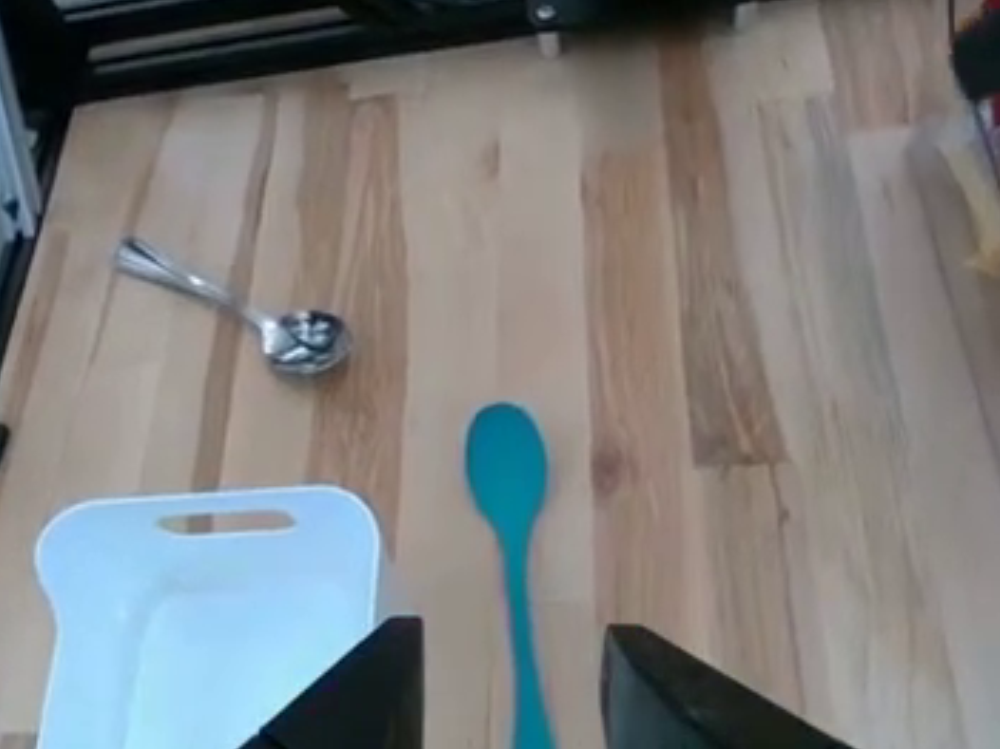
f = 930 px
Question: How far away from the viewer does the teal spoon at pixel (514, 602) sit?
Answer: 392 mm.

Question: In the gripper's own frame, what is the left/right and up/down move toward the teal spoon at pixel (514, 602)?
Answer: Right by 24 mm / down by 123 mm.

